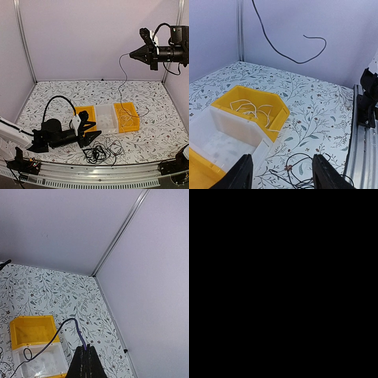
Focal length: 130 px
distance the white bin seen at (42, 362) to the point at (20, 262) ... 65.2 cm
viewer distance to the point at (20, 262) ... 79.7 cm
spatial distance the point at (116, 207) to the point at (40, 283) ... 64.7 cm
